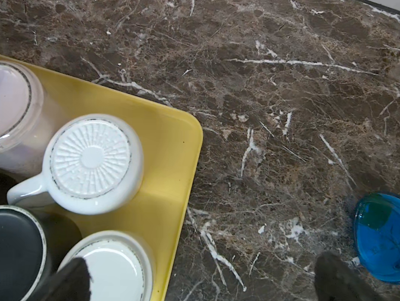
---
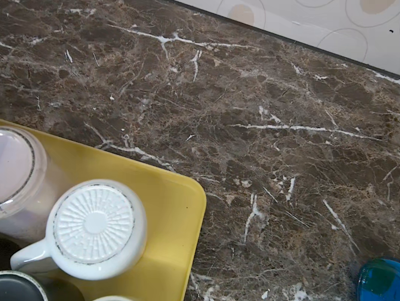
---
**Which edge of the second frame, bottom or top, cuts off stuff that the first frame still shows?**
bottom

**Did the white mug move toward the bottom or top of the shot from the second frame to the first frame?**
top

